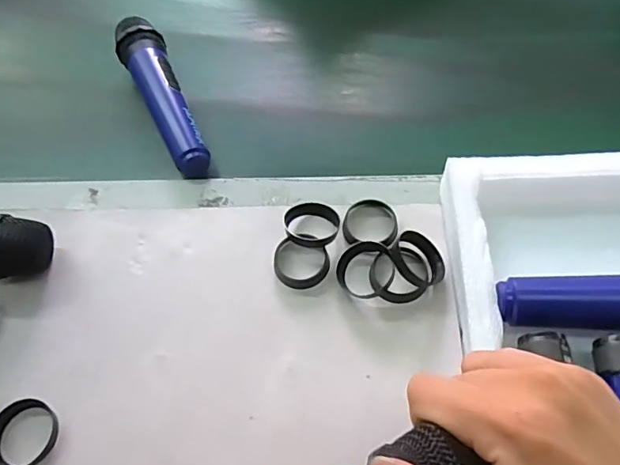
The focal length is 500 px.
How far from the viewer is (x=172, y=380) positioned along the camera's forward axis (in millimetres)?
348

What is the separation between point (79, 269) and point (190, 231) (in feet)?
0.30

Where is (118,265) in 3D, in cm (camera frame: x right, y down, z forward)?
(-15.2, 2.6, 39.6)

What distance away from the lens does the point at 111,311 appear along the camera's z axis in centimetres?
37.7

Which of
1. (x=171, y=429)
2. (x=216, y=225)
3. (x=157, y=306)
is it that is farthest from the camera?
(x=216, y=225)

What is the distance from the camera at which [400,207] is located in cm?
40.4

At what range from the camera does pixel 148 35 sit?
1.671 ft

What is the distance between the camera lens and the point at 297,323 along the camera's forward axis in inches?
14.29

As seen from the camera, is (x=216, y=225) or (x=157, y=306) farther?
(x=216, y=225)

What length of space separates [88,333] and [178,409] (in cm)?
9.3

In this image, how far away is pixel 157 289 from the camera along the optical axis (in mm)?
385

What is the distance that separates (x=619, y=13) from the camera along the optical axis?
20.84 inches

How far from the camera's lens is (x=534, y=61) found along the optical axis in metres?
0.56

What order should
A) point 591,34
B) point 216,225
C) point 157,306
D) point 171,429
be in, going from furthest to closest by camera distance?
1. point 591,34
2. point 216,225
3. point 157,306
4. point 171,429

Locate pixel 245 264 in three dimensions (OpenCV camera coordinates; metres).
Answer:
(-0.050, 0.025, 0.391)

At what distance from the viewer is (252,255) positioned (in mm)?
394

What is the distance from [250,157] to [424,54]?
0.805 feet

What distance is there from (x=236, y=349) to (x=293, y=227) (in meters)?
0.11

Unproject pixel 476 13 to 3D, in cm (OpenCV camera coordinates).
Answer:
(19.6, -25.8, 58.4)

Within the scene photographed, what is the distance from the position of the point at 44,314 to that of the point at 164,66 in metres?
0.26

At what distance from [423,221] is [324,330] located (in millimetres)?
116

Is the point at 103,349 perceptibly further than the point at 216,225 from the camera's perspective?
No

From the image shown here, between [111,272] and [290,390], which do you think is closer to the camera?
[290,390]
